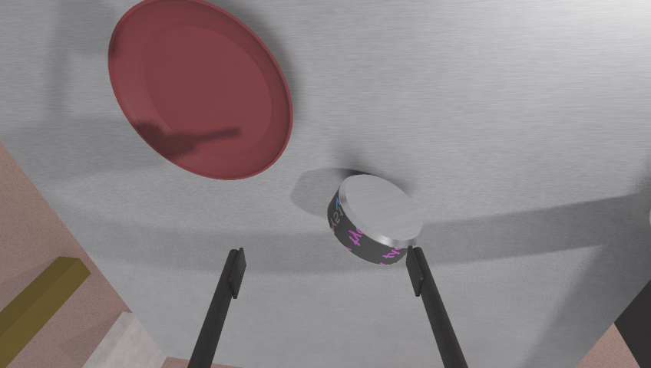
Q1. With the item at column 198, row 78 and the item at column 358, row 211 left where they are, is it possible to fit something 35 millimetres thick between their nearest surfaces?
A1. Yes

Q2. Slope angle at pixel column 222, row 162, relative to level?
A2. Roughly 26°

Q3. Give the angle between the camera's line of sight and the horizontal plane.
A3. Roughly 52°

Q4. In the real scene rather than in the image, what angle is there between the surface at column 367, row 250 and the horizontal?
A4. Roughly 6°

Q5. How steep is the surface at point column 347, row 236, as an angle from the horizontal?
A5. Roughly 33°

